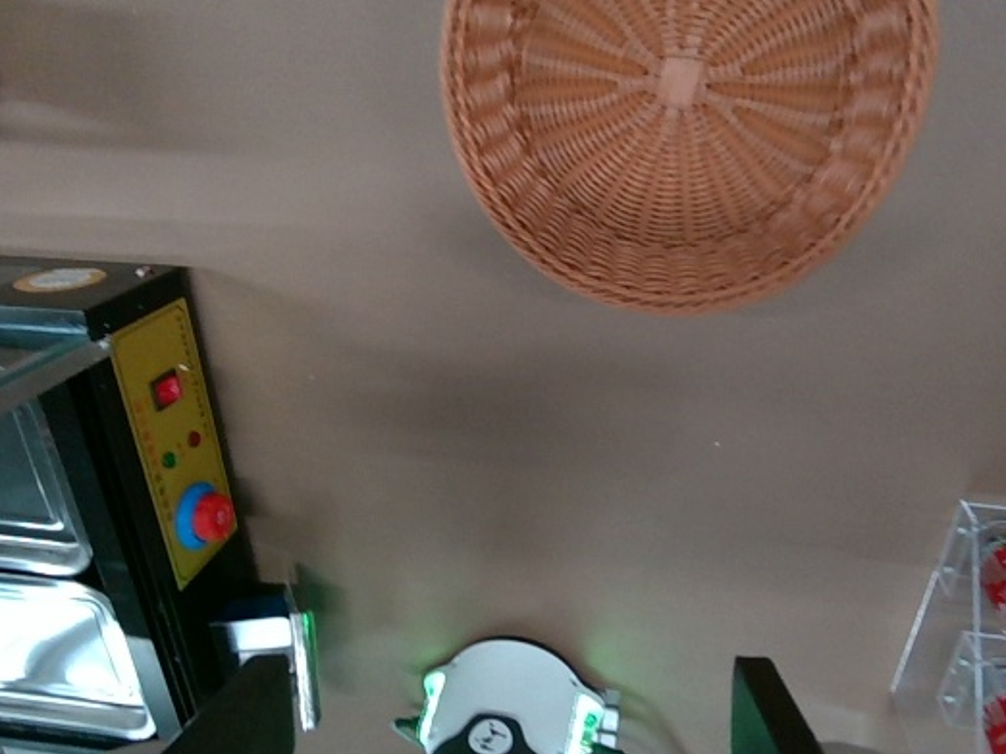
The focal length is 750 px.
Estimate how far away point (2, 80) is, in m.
0.57
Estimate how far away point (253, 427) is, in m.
0.68
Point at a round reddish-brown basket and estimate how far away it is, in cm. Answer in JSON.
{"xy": [677, 128], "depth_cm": 50.4}
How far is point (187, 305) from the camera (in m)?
0.63
